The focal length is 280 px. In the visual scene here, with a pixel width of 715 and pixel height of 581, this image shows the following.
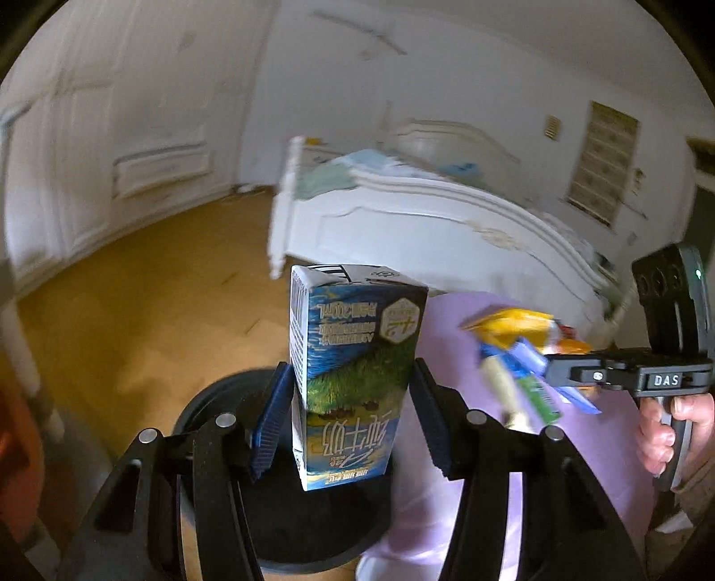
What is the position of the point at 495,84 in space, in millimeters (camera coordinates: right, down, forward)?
(1626, -2392, 2054)

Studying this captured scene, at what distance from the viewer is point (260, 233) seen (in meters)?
1.79

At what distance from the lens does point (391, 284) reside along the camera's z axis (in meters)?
0.09

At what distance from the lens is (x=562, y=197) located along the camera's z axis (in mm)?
2364

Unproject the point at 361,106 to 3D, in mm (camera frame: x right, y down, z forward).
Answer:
(124, -2146, 2546)

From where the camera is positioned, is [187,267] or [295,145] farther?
[187,267]

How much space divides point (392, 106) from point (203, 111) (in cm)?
202.4

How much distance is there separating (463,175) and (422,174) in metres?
1.82

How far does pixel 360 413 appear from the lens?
106 millimetres

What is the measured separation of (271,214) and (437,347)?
82.54 inches

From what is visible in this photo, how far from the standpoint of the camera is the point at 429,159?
2.71m

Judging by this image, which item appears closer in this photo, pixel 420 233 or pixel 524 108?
pixel 420 233

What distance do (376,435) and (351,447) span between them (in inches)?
0.50

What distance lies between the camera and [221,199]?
2.24 meters

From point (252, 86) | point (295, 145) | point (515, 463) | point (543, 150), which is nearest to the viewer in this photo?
point (515, 463)

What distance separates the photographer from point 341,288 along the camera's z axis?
8.8cm

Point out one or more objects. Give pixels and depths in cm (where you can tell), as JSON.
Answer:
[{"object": "milk carton", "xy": [353, 367], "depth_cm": 9.7}, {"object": "round black bin", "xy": [286, 528]}]

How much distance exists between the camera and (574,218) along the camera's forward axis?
2.31 metres
